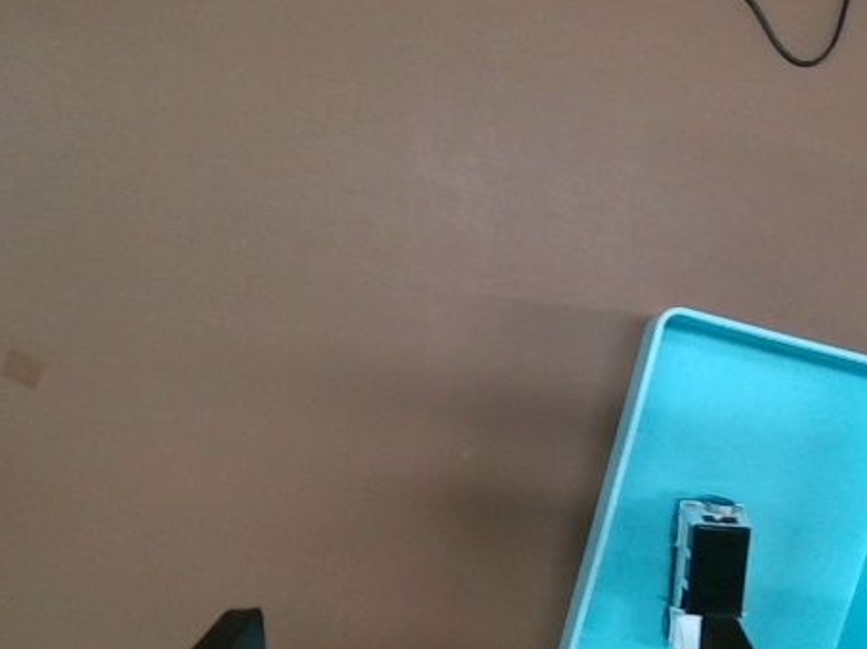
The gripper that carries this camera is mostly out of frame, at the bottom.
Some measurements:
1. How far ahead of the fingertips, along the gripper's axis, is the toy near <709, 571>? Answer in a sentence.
The forward offset of the toy near <709, 571> from the gripper's fingertips along the gripper's axis is 35.7 centimeters.
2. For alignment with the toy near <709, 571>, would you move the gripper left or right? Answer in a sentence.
Relative to my fingers, the toy near <709, 571> is on my right.
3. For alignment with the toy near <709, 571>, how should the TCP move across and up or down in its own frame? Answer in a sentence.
In the gripper's own frame, pointing the fingers straight at the toy near <709, 571> calls for a shift of 13.9 centimeters right and 13.2 centimeters down.
